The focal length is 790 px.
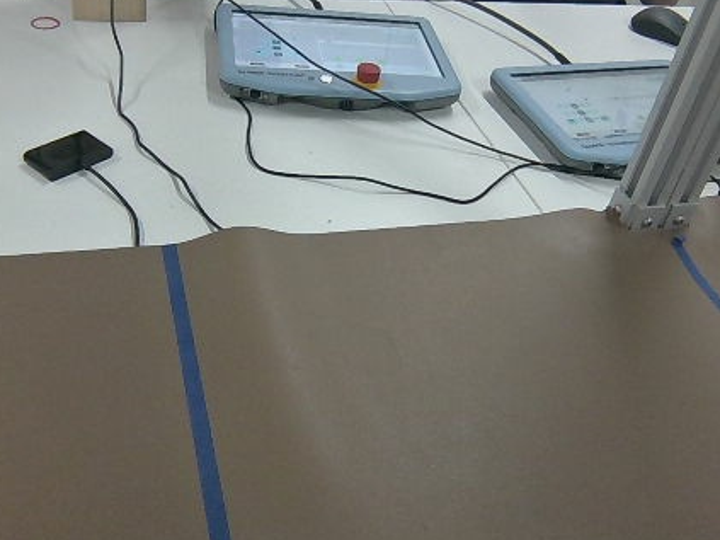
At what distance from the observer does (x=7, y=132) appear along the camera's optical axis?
82.4 centimetres

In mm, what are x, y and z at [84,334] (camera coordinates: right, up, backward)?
(-170, -40, -490)

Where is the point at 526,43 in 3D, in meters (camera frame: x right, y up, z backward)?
(0.251, 0.341, -1.178)

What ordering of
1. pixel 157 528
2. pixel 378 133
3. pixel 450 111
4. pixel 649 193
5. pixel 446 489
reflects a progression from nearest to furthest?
pixel 157 528 → pixel 446 489 → pixel 649 193 → pixel 378 133 → pixel 450 111

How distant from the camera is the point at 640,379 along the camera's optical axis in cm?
52.8

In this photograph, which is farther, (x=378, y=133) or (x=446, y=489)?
(x=378, y=133)

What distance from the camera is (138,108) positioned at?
2.923 ft

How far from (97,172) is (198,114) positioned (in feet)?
0.503

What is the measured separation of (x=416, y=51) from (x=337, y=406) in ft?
2.203

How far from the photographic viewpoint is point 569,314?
567 millimetres

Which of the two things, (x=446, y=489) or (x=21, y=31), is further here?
(x=21, y=31)

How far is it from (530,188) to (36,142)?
529 millimetres

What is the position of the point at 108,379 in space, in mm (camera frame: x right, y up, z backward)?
(-148, -64, -468)

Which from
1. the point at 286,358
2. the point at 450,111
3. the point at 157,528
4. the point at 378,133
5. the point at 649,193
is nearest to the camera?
the point at 157,528

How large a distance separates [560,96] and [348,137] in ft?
0.973

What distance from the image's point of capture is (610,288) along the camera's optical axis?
595 millimetres

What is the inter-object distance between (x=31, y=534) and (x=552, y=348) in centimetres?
33.5

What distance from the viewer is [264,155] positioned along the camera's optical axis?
85.4 centimetres

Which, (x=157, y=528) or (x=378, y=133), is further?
(x=378, y=133)

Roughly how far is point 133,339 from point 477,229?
28.0 cm

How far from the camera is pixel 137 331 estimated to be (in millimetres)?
498

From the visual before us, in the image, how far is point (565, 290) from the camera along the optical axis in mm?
586

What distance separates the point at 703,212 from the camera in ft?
2.265
